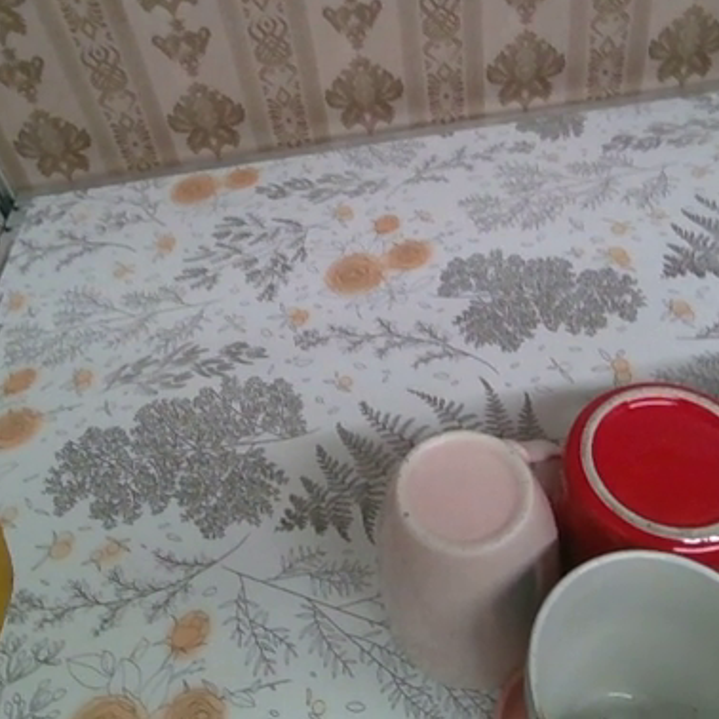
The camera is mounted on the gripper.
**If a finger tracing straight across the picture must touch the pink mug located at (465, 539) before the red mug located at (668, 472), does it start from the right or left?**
Left.

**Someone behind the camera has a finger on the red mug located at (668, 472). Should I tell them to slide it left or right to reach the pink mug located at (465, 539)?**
Left.

